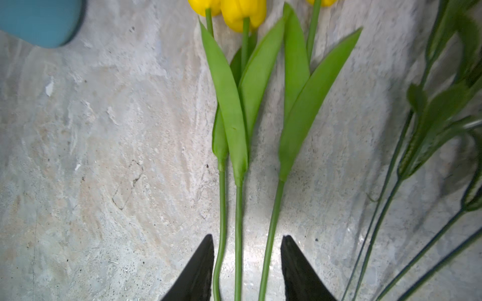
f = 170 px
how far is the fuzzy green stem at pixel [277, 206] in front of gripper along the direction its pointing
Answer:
About 43 mm
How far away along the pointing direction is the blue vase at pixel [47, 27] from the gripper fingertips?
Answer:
About 168 mm
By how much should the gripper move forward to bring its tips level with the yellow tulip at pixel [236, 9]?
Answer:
About 98 mm
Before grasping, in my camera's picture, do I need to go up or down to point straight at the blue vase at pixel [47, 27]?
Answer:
Up
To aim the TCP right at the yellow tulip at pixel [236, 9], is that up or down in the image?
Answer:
Up
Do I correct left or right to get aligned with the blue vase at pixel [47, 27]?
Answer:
Left
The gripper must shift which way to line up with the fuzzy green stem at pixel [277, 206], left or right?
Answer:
Right
